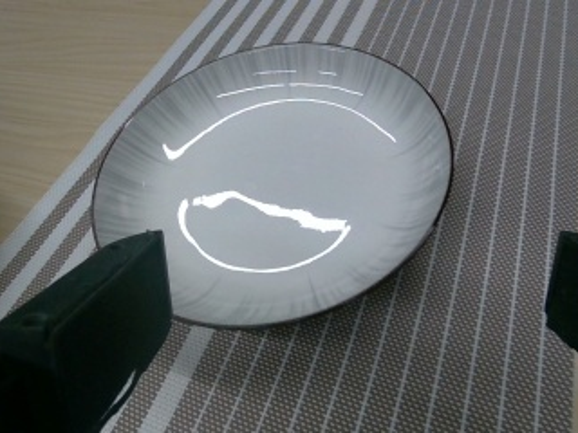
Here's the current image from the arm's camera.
- whats closer to the camera the spot at (250, 64) or the spot at (568, 260)
- The spot at (568, 260) sits closer.
- The spot at (261, 40) closer than 20 centimetres to the lens? Return a boolean.
- false
- Estimate how far from the lens the spot at (329, 76) is.
- Close to 24.6 centimetres.
- Depth estimate for the spot at (259, 119), please.
- The camera is 25.4 centimetres from the spot at (259, 119).
- please estimate depth for the spot at (494, 27)
- About 27.0 centimetres from the camera.
- The spot at (259, 89): less than 60 centimetres from camera? Return a boolean.
- true
